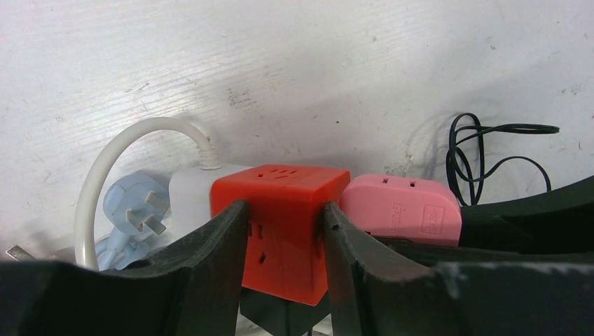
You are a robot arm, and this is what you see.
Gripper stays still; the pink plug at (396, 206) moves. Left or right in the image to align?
Left.
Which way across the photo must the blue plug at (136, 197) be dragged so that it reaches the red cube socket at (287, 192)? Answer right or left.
Right.
